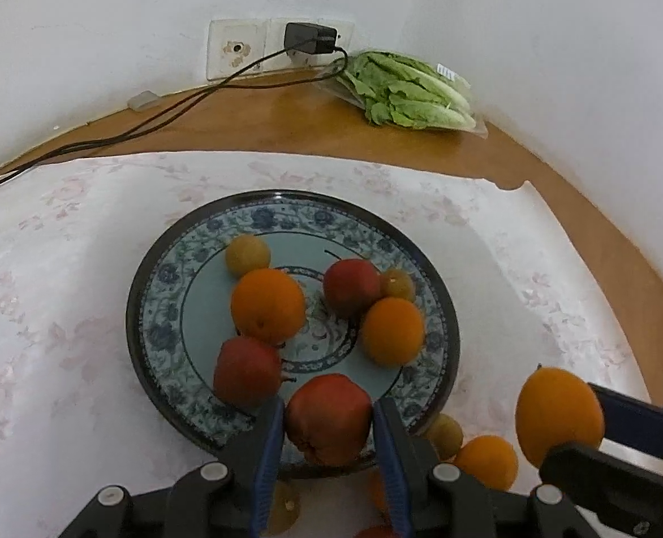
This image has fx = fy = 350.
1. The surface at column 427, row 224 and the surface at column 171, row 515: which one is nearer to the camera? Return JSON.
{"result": "surface at column 171, row 515"}
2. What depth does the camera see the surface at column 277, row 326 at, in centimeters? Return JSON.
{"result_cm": 15.3}
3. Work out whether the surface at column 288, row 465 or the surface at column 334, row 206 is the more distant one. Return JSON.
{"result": "surface at column 334, row 206"}
